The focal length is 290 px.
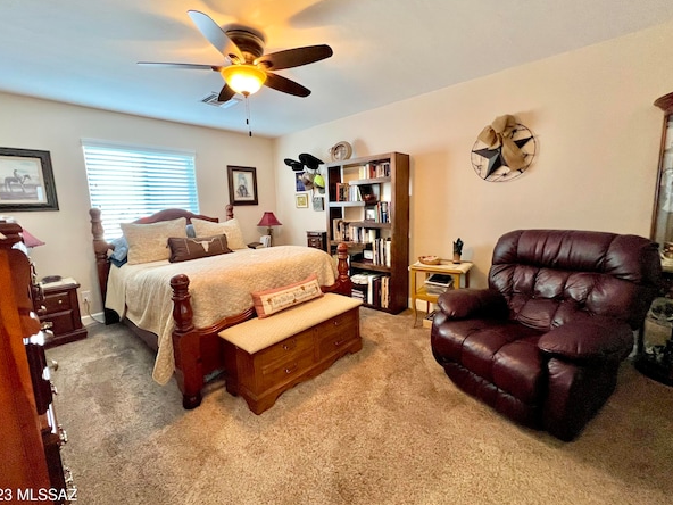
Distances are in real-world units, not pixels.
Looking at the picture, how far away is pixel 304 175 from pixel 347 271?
199cm

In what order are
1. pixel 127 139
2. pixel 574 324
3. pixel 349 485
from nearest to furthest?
pixel 349 485
pixel 574 324
pixel 127 139

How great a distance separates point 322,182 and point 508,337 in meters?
3.02

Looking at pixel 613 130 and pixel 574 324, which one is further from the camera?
pixel 613 130

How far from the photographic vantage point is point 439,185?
10.4ft

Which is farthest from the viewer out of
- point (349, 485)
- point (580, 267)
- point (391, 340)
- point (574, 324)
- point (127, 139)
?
point (127, 139)

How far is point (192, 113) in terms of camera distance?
3407 mm

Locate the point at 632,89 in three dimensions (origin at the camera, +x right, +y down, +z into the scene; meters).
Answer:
(2.14, -1.18, 2.15)

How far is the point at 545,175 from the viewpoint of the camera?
257 centimetres

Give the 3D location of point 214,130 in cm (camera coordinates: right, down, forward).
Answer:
(-176, -176, 411)

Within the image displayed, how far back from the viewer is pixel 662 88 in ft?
6.77

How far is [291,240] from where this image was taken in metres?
4.91

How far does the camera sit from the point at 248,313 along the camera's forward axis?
2.21 m

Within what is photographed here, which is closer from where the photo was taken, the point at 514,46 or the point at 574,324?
the point at 574,324

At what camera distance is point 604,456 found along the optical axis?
1.50 metres

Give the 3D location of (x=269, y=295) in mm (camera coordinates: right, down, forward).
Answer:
(-507, 320, 2214)

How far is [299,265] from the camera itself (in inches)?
103

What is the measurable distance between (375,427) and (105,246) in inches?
130

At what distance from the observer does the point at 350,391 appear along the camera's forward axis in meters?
2.03

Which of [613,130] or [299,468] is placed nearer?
[299,468]

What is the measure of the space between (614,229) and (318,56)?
8.38 feet

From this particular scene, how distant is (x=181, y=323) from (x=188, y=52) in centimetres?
197

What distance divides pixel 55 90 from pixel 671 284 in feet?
17.2
